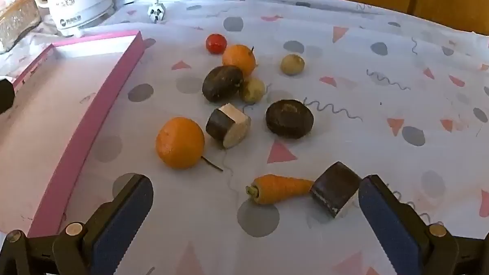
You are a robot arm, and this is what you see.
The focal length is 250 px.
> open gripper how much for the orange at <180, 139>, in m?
0.04 meters
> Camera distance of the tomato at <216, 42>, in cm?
32 centimeters
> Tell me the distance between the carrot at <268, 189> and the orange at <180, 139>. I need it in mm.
74 millimeters
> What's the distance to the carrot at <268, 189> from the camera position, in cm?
17 centimeters
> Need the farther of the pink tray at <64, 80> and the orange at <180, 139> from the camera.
the pink tray
